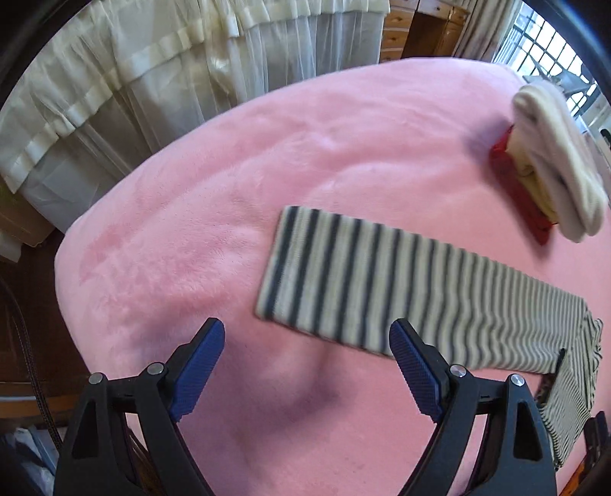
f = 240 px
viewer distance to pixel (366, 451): 15.5 cm
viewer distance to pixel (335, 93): 26.7 cm
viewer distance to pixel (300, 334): 18.7 cm
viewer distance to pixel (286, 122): 24.5 cm
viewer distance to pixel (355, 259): 20.1 cm
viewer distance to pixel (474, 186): 24.0 cm
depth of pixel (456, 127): 26.9 cm
